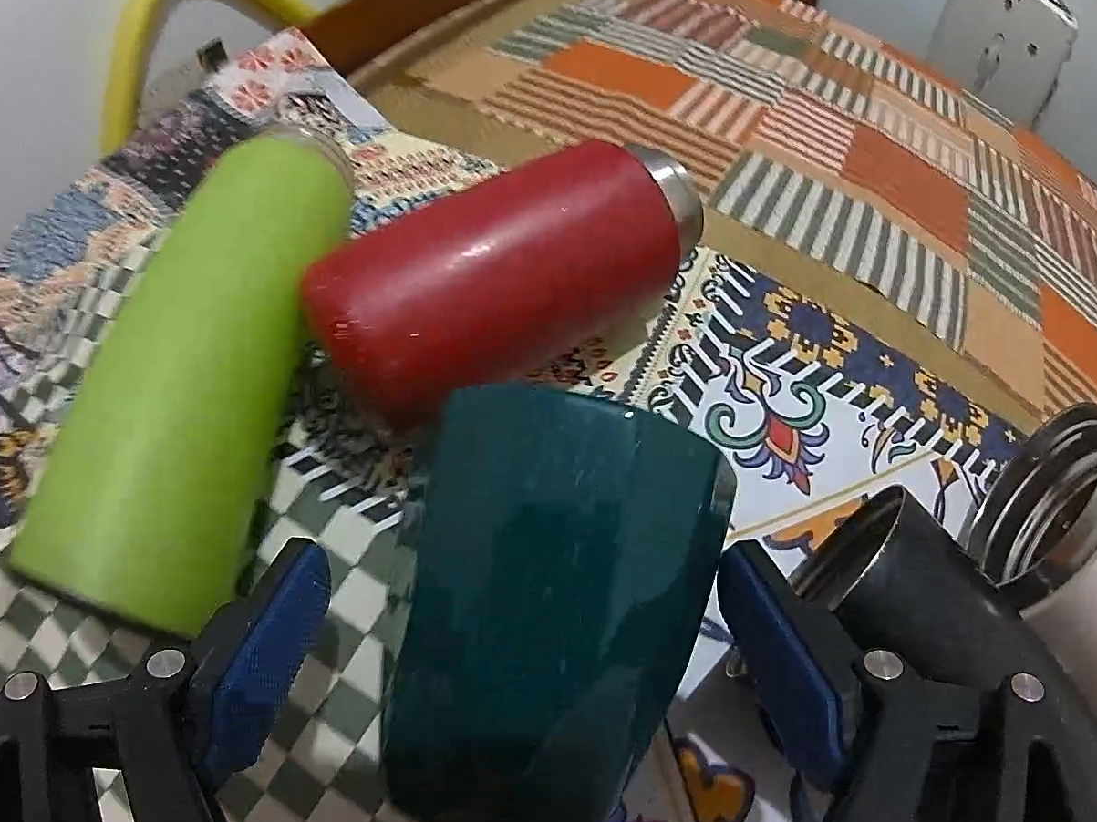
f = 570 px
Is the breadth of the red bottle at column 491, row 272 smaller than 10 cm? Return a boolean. True
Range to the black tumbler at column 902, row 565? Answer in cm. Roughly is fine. 9 cm, roughly.
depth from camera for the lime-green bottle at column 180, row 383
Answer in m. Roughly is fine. That's 0.12 m.
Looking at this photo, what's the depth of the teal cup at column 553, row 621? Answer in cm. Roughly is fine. Looks like 9 cm.
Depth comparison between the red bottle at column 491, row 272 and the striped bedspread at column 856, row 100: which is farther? The striped bedspread is further away.
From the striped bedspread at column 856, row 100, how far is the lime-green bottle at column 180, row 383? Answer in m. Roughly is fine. 0.87 m
